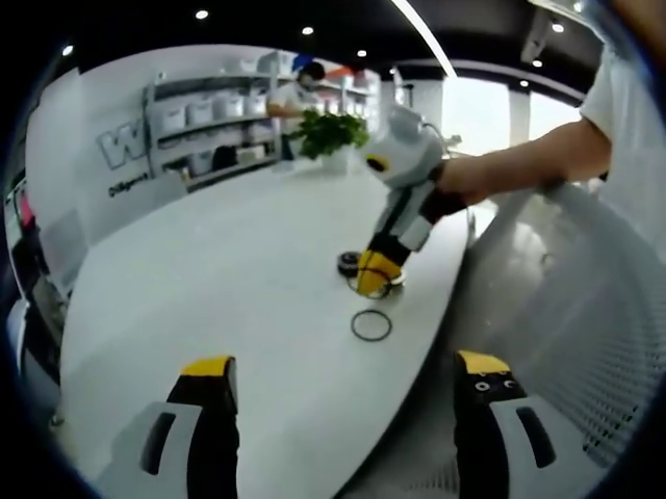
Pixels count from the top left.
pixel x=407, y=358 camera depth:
19.1 centimeters
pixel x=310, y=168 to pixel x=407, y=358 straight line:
106.5 centimeters
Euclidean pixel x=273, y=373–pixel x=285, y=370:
1.3 centimeters
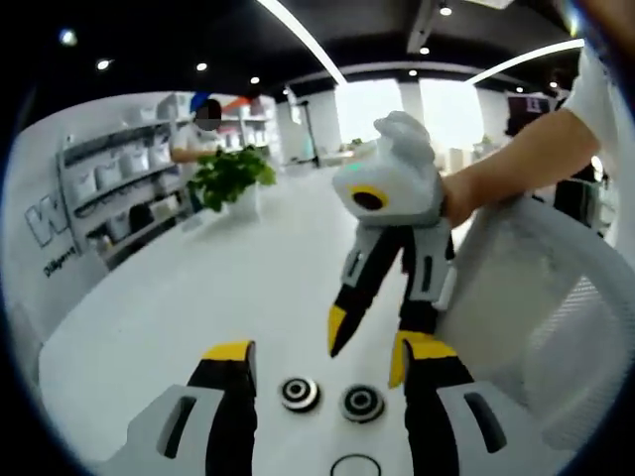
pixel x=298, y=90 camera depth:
433.9 centimeters
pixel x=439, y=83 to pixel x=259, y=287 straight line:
547.2 centimeters
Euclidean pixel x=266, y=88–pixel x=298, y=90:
100.0 centimeters
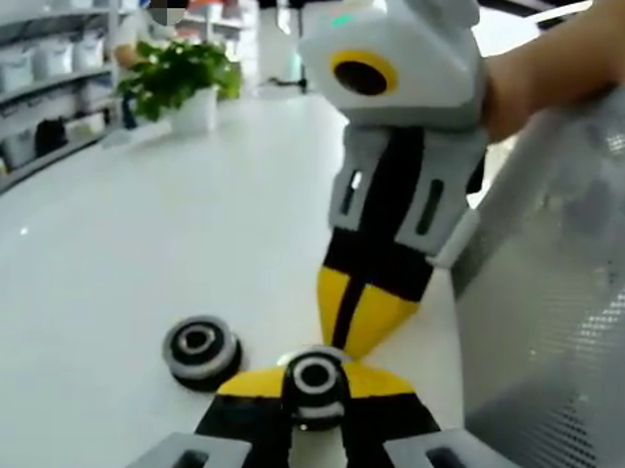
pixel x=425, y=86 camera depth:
9.4 centimeters
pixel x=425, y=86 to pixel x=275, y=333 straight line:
15.2 centimeters
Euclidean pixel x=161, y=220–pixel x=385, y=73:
28.6 centimeters
